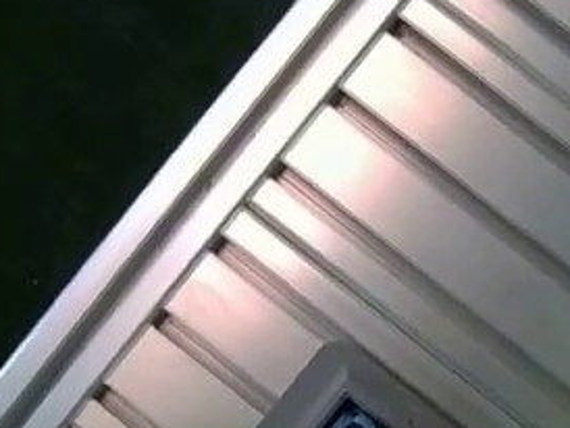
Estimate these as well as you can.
The estimated depth of the spot at pixel (x=483, y=77) from the camera is 35.0 cm.
The distance from the camera to the spot at pixel (x=273, y=113) is 35.8 cm.
The camera sees the spot at pixel (x=71, y=69) at a depth of 122.3 cm.
Looking through the camera, the spot at pixel (x=327, y=408) is about 29.8 cm away.
Along the camera's viewing axis, the spot at pixel (x=456, y=219) is 34.3 cm out.
distance from the spot at pixel (x=483, y=77) to the spot at pixel (x=71, y=69) is roughly 96.5 cm
Measured in 3D, the distance from the spot at pixel (x=273, y=113) to the spot at pixel (x=487, y=379) is 14.4 cm.
